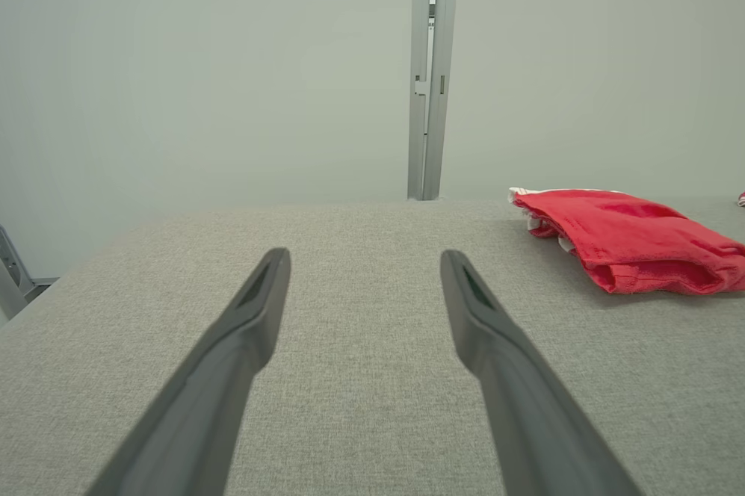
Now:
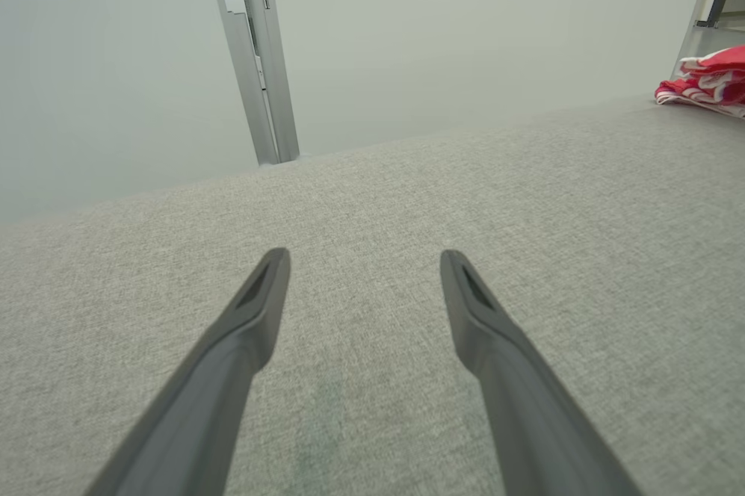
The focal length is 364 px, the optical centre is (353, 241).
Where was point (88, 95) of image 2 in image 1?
[313, 135]
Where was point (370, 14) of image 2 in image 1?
[517, 103]
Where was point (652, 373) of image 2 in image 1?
[624, 321]
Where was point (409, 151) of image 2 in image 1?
hidden
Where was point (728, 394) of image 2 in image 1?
[659, 336]
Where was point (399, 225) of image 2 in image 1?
[514, 244]
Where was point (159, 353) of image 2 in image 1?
[398, 270]
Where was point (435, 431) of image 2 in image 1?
[516, 314]
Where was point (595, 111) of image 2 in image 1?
[681, 203]
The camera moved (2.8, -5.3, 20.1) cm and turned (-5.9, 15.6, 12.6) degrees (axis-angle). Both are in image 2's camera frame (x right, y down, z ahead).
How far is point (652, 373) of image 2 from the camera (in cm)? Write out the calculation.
Same point in image 1: (624, 321)
Lens distortion: too large to triangulate
Depth by eye ≈ 12.3 cm
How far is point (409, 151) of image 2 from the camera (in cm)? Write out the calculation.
Same point in image 1: hidden, so can't triangulate
Depth by eye ≈ 31.0 cm
